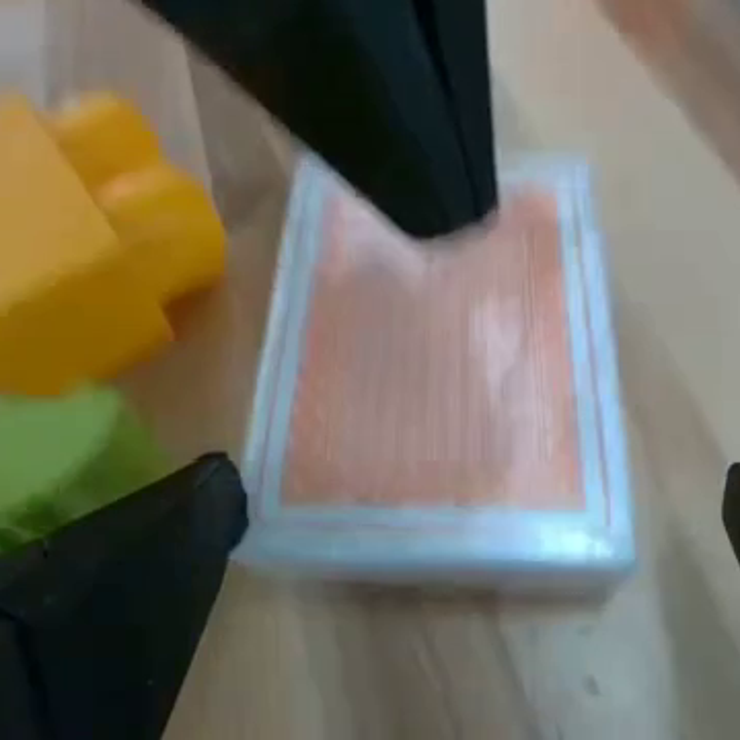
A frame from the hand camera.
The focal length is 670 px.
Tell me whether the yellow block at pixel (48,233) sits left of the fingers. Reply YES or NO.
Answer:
YES
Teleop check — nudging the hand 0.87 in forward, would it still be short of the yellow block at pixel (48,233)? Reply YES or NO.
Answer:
YES
